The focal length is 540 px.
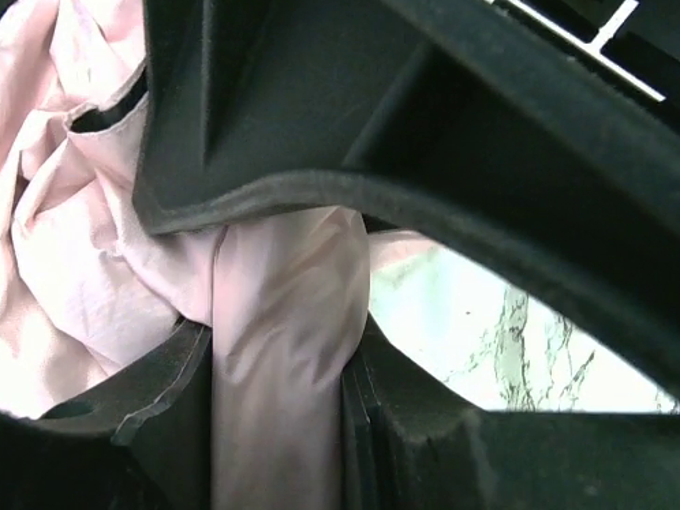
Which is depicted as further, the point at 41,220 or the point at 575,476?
the point at 41,220

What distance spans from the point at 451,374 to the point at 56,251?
0.131 metres

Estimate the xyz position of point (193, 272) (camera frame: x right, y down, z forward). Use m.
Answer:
(-0.030, 0.003, 0.108)

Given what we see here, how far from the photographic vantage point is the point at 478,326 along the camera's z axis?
194mm

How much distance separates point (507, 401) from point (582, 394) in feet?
0.116

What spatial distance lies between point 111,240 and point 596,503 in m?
0.108

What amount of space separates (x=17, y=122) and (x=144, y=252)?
5.0 cm

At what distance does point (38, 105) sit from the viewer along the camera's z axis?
0.127m

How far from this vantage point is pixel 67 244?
4.61 inches

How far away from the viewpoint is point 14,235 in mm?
117

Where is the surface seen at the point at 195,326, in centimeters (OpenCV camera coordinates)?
(-3.0, 1.5, 11.1)

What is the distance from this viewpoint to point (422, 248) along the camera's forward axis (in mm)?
189

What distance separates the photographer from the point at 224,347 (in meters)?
0.101

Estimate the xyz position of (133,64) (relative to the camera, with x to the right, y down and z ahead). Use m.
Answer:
(-0.045, -0.042, 0.114)

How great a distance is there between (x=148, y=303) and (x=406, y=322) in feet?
0.308

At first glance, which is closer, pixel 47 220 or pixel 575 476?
pixel 575 476

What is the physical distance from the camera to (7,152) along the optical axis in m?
0.122

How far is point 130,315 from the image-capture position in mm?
116

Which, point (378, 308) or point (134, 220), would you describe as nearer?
point (134, 220)

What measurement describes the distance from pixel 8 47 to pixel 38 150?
1.21 inches

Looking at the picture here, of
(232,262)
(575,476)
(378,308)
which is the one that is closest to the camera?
(575,476)

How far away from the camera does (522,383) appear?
0.198 meters

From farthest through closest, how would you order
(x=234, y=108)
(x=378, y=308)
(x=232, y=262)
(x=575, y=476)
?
(x=378, y=308) → (x=232, y=262) → (x=234, y=108) → (x=575, y=476)
